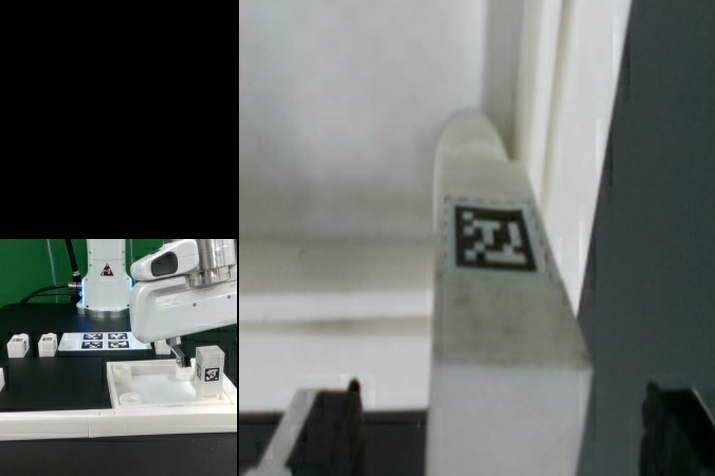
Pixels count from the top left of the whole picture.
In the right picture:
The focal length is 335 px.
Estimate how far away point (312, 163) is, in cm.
14.4
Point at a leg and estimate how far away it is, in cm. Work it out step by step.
Position in the image: (505, 319)
Opposite edges: (434, 292), (566, 296)
Apparent size = sqrt((566 - 434)^2 + (296 - 292)^2) = 132 px
Physical size ≈ 3.1 cm
Depth = focal length * physical size / apparent size = 335 * 3.1 / 132 = 7.9 cm
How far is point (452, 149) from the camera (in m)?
0.136
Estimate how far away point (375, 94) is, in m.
0.140
